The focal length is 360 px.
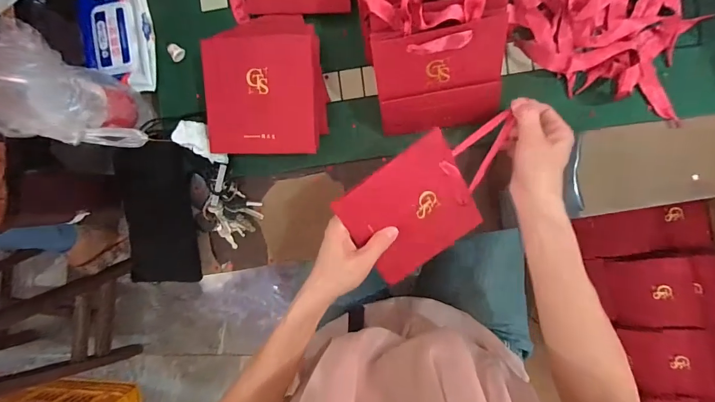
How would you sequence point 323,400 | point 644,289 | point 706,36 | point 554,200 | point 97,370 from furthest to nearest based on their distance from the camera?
point 97,370 → point 644,289 → point 706,36 → point 554,200 → point 323,400

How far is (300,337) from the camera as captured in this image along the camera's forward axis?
371mm

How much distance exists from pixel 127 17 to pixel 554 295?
63.1cm

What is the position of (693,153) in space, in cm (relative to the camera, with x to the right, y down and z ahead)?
(40.3, -5.8, 42.8)

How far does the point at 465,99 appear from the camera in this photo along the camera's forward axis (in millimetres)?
421

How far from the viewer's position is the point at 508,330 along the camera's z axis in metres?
0.532

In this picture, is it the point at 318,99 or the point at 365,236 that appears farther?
the point at 318,99

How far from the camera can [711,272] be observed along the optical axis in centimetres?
67.6

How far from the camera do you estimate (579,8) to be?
417 millimetres

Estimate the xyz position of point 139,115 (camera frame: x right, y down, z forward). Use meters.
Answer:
(-0.297, -0.117, 0.486)

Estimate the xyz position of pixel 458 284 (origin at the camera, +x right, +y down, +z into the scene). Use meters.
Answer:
(0.163, 0.135, 0.578)

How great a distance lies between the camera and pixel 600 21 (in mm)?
433

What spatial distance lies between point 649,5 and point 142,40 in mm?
637

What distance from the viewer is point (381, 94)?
41.4 cm

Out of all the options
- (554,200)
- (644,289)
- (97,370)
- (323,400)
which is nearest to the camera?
(323,400)

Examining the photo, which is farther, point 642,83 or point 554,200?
point 642,83

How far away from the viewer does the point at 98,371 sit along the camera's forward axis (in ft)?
3.306

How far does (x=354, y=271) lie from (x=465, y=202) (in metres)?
0.153

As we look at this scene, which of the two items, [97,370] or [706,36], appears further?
[97,370]

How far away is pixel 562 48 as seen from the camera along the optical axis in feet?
1.442

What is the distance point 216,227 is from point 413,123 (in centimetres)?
30.3

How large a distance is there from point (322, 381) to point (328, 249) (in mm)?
126

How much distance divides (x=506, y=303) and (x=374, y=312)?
0.662ft
